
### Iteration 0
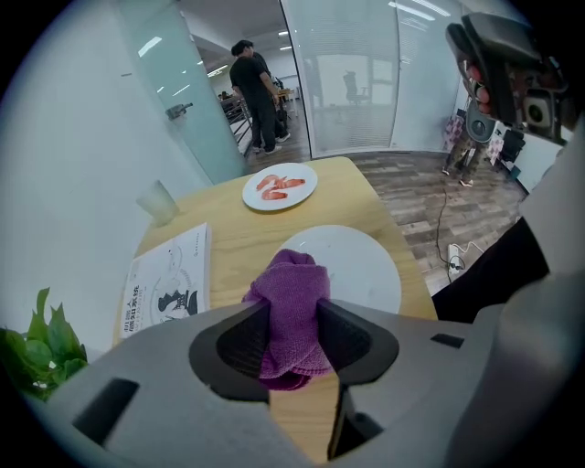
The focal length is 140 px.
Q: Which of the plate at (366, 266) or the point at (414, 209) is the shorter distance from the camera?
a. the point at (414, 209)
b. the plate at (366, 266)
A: b
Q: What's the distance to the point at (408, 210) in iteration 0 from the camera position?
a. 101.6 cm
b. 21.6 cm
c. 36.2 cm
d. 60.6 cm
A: a

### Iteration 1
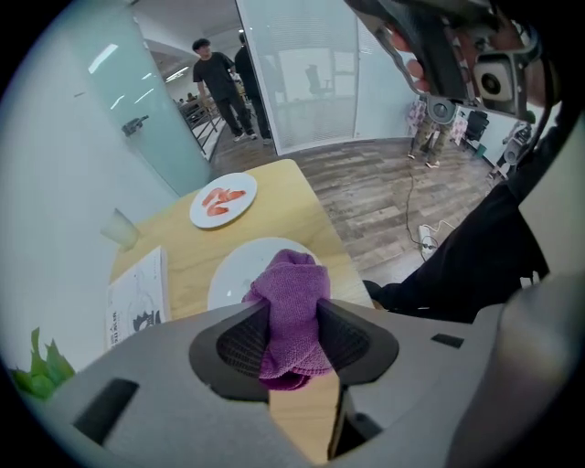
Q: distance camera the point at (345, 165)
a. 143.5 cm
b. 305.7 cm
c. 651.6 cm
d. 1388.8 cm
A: a
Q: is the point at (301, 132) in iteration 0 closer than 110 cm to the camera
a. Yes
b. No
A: b

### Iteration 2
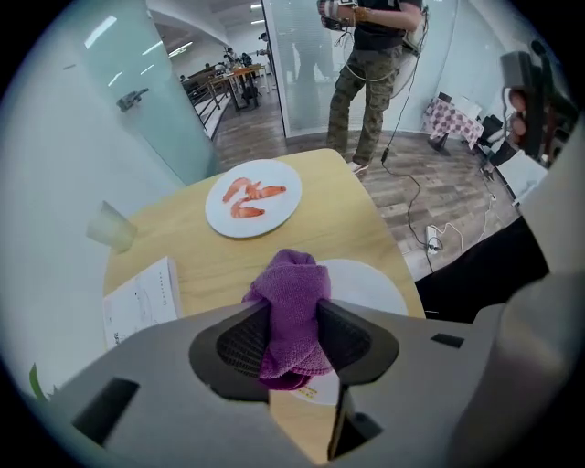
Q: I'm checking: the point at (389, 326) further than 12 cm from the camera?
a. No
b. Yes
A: a
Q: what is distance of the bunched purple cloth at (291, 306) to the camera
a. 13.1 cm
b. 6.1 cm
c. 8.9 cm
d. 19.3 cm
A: c
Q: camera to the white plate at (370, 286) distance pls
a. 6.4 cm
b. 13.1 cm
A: b
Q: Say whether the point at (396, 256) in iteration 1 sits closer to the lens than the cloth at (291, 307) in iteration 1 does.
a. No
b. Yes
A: a
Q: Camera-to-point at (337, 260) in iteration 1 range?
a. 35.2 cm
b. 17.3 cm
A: b
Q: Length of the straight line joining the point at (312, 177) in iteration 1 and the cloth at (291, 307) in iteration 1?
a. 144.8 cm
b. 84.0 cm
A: a
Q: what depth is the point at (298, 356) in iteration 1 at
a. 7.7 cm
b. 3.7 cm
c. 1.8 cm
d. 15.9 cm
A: a
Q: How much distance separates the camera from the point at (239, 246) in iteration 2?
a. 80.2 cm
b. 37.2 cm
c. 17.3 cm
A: c
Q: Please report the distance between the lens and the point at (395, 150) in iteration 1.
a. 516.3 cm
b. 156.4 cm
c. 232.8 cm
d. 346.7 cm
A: b
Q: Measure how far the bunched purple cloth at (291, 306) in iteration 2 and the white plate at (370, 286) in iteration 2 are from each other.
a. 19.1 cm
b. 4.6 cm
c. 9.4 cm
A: c
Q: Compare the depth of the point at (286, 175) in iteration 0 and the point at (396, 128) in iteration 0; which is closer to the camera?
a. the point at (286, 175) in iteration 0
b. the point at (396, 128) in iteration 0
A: a
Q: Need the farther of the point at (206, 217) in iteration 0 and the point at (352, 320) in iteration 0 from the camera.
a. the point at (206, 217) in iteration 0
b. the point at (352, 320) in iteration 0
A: a
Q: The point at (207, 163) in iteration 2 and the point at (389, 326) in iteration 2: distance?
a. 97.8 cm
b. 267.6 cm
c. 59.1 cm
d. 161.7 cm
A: d
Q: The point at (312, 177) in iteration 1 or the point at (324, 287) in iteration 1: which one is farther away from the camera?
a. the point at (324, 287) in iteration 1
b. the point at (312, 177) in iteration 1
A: b
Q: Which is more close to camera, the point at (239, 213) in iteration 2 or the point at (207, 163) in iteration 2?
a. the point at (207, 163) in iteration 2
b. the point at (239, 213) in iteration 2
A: b
